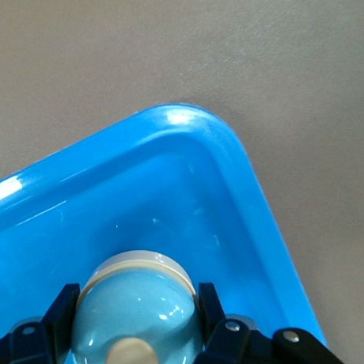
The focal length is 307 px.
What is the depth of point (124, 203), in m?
0.17
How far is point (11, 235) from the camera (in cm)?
17.5
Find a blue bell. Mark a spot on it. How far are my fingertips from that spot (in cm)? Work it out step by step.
Where the fingertips would meet: at (138, 296), depth ≈ 16.4 cm
Blue bell: at (137, 311), depth ≈ 12.1 cm
Forward = object depth - fingertip depth = 12.1 - 16.4 = -4.3 cm
Right of the fingertips ≈ 0.3 cm
Down from the fingertips ≈ -1.0 cm
Distance = sqrt(forward^2 + right^2 + down^2) = sqrt((-4.3)^2 + 0.3^2 + (-1.0)^2) = 4.4 cm
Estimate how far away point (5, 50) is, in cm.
16.3
